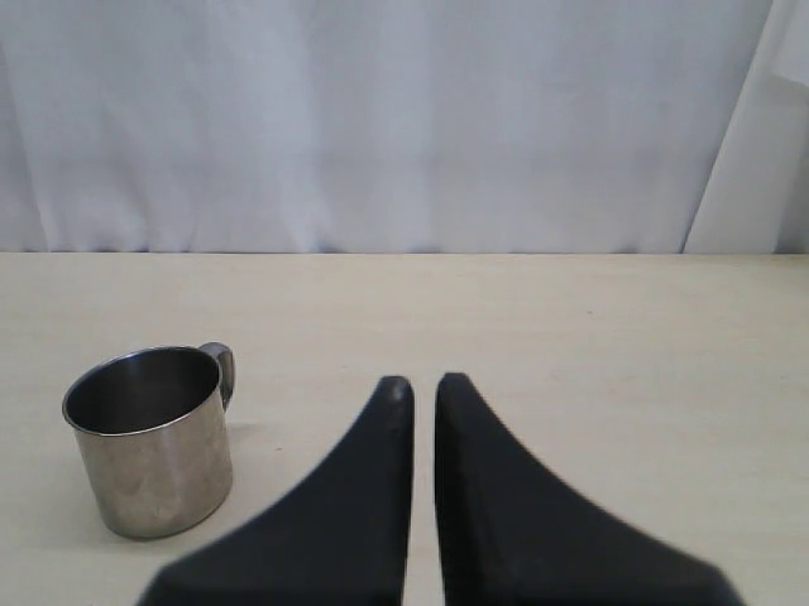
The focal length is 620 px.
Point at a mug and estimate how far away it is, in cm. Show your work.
Location: (144, 413)
Edge pixels: (145, 349), (161, 536)
Size in pixels = sqrt((161 - 145)^2 + (536 - 349)^2) = 188 px
Real size: about 11.0 cm
Distance = focal length * real size / size in pixels = 620 * 11.0 / 188 = 36.3 cm
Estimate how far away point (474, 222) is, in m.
0.711
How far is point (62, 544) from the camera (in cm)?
35.8
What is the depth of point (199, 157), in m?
0.670
